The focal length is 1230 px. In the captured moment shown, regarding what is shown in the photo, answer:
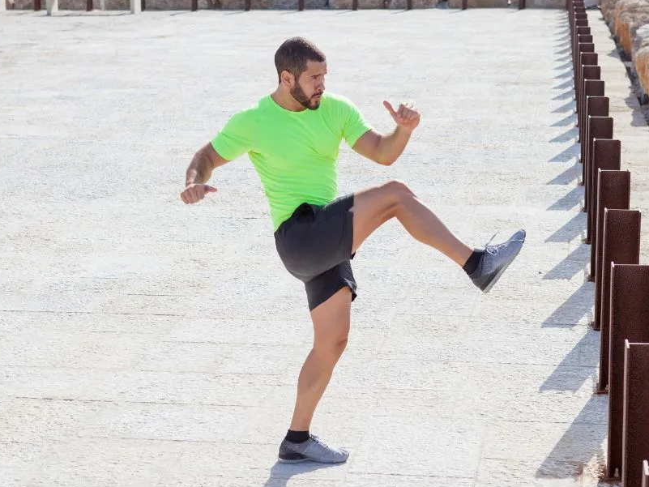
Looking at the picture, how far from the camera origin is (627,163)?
995 cm

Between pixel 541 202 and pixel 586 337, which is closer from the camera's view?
pixel 586 337

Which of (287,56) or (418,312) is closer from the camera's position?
(287,56)

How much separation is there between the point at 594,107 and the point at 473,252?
5.03 metres

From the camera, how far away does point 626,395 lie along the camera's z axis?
3.61 meters

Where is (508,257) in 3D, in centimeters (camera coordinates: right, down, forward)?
(67, 5, 448)

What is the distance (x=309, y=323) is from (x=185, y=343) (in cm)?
68

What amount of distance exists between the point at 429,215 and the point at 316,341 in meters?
0.60

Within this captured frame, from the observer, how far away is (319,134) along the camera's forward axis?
14.0 feet

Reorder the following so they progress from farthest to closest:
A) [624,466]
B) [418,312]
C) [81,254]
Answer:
[81,254], [418,312], [624,466]

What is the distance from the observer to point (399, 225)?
26.8ft

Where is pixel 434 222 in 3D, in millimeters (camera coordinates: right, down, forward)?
(380, -73, 4244)

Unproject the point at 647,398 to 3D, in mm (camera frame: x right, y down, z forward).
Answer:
(946, 453, 3595)

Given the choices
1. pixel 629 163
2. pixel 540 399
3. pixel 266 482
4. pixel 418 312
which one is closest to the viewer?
pixel 266 482

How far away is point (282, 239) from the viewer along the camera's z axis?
168 inches

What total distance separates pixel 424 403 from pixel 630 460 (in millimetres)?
1507

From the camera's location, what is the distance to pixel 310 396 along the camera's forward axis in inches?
171

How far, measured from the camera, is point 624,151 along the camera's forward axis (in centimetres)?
1042

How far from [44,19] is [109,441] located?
22.7 meters

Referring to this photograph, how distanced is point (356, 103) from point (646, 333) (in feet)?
31.4

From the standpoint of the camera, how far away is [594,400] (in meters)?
5.02

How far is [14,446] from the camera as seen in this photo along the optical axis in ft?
15.2
